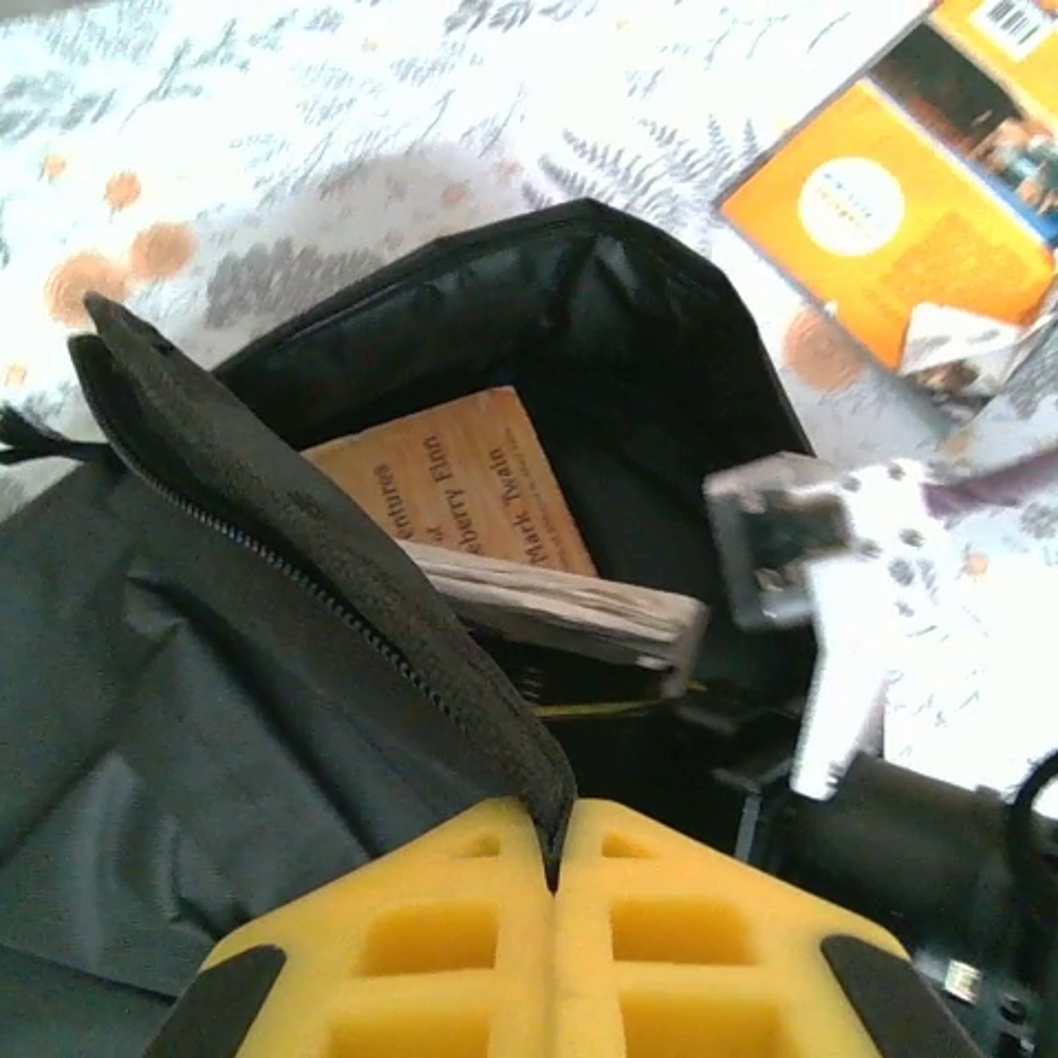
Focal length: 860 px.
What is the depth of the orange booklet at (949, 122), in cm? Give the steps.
Real span ≈ 13.2 cm
Edge pixels: (887, 51), (1057, 245)
Apparent span = √((1057 − 887)² + (245 − 51)²) = 258 px
Distance = focal length × real span / apparent span = 860 × 13.2 / 258 = 44.0 cm
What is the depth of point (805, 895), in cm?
7.0
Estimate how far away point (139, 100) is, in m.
0.436
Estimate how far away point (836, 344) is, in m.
0.424
